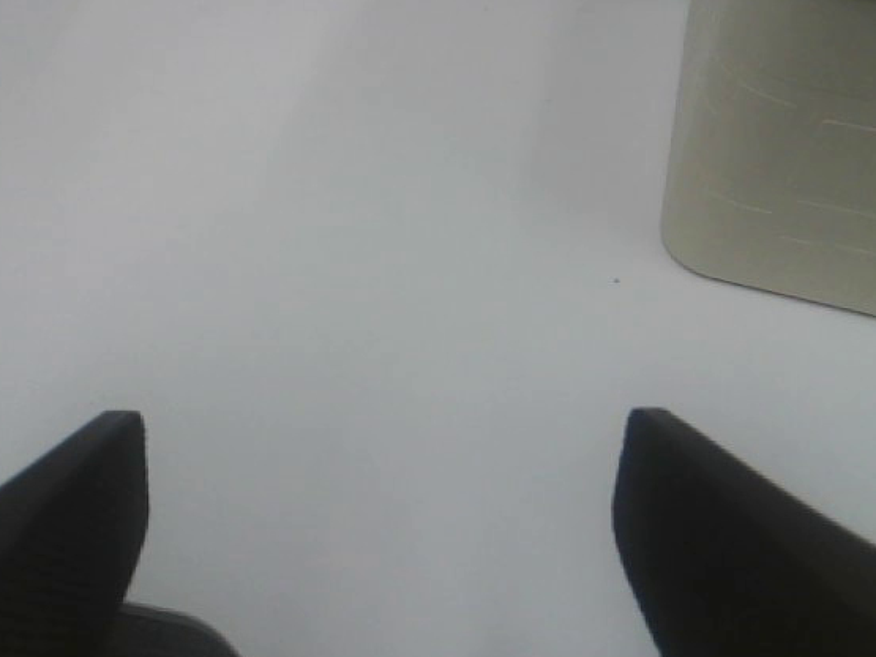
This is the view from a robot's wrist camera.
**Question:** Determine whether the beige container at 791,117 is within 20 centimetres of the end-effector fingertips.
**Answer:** No

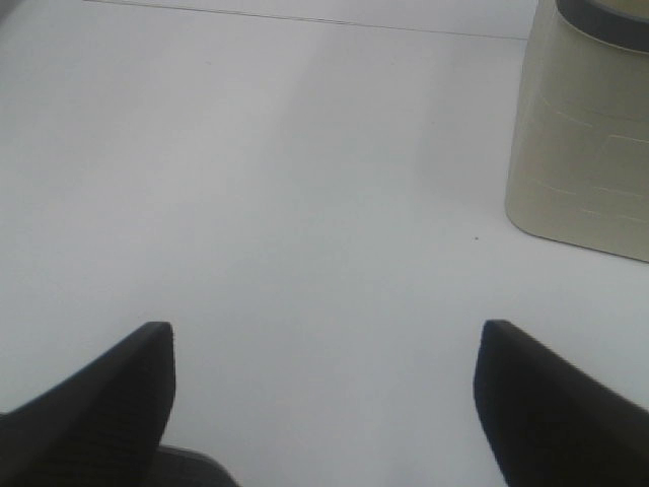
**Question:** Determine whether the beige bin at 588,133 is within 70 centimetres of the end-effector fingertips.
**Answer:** Yes

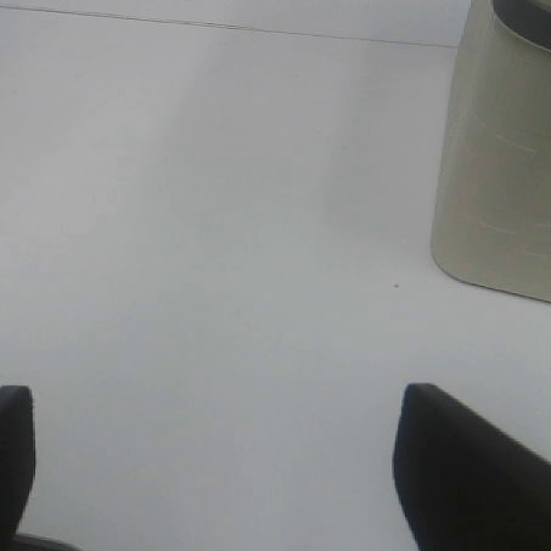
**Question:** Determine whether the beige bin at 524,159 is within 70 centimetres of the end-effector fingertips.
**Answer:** Yes

